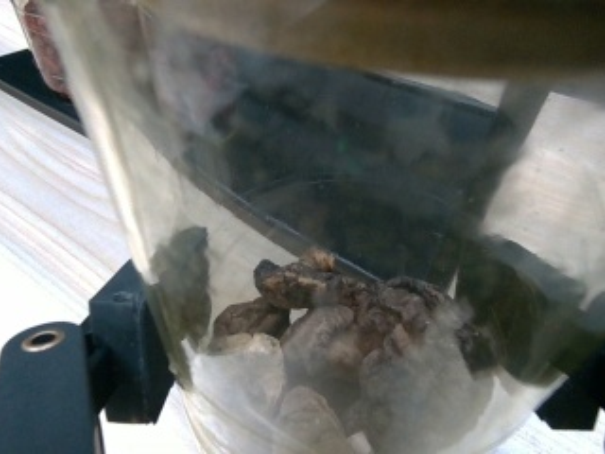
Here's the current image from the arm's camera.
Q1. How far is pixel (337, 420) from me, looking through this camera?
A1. Approximately 63 millimetres.

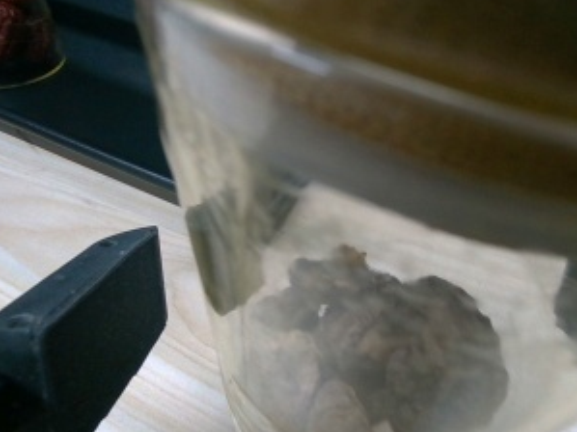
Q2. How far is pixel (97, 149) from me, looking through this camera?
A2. Approximately 211 millimetres.

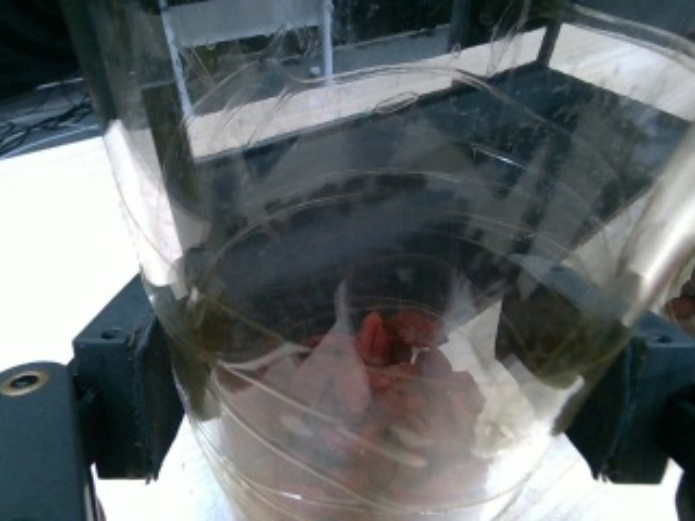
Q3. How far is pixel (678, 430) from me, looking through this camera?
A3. Approximately 72 millimetres.

